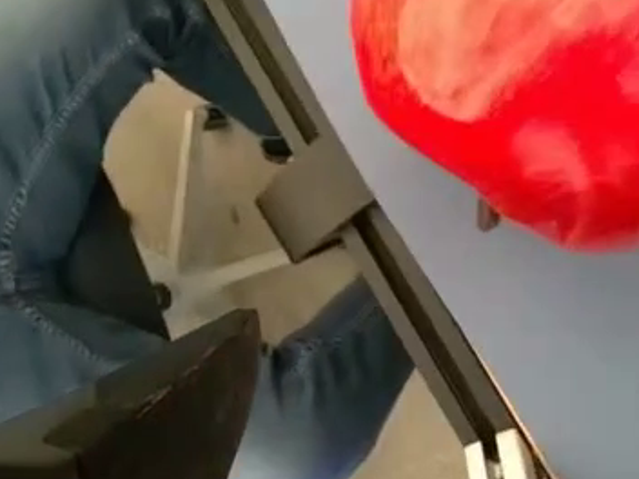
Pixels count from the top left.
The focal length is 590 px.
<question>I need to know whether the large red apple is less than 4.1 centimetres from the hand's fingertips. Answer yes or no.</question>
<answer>No.</answer>
